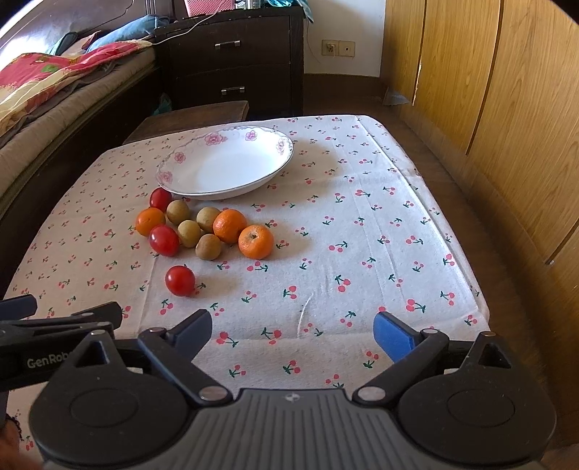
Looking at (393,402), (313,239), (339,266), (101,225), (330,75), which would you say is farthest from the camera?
(330,75)

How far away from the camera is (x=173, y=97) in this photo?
0.877 metres

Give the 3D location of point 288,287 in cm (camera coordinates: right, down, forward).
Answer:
(-0.3, 3.2, 23.5)

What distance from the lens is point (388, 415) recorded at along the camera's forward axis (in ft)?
0.158

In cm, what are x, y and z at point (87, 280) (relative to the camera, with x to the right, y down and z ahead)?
(-23.2, 3.2, 24.0)

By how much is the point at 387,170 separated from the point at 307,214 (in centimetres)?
13.8

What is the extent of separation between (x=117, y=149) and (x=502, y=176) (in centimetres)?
92.5

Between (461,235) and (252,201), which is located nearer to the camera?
(252,201)

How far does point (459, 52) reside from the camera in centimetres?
53.9

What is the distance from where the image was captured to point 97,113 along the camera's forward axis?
1.571 feet

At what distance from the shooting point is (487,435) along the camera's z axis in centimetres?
3.4

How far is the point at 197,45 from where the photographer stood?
2.408ft

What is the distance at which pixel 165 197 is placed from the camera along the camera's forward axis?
0.301 meters

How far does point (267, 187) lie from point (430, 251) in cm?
20.6

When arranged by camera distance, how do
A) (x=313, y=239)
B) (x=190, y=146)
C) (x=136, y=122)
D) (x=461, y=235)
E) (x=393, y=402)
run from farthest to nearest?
(x=136, y=122), (x=461, y=235), (x=190, y=146), (x=313, y=239), (x=393, y=402)

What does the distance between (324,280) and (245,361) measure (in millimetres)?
98

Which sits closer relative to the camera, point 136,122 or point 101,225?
point 101,225

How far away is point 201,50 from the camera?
75.3 centimetres

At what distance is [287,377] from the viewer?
183mm

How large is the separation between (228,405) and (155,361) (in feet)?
0.097

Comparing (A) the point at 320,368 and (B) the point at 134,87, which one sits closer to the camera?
(A) the point at 320,368

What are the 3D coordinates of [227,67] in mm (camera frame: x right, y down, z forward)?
(-244, -697, 823)

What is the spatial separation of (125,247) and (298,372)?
23.7 cm
